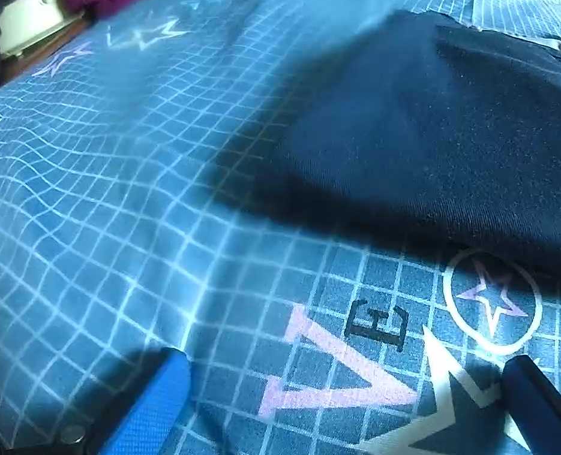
Operator: More than 8 cm between the camera and the spot at (161,161)?
Robot: Yes.
Operator: Depth estimate for the star-printed blue bedsheet at (69,213), please. Measure in cm. A rough figure will do. Write "skip" for anything that's not in the picture.
Robot: 16 cm.
